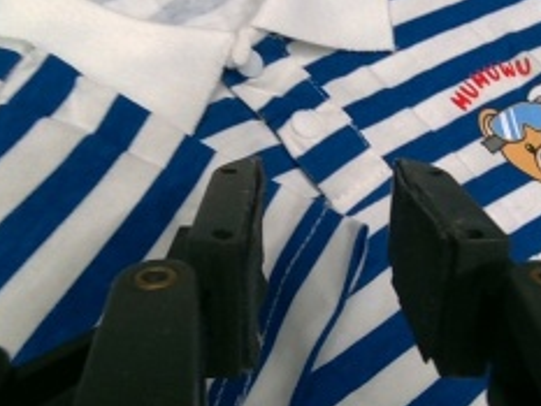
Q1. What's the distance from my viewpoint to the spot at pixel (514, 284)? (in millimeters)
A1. Around 70 mm.

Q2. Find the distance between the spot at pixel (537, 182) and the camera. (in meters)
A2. 0.151 m from the camera.

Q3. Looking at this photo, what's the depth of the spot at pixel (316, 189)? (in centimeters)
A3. Maybe 13.8 cm.

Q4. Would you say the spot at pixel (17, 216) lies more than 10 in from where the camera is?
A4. no

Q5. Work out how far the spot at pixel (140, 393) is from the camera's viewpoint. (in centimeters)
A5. I'd say 5.4 cm.

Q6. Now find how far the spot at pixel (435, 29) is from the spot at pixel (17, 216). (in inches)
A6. Around 5.5 in, point to point.

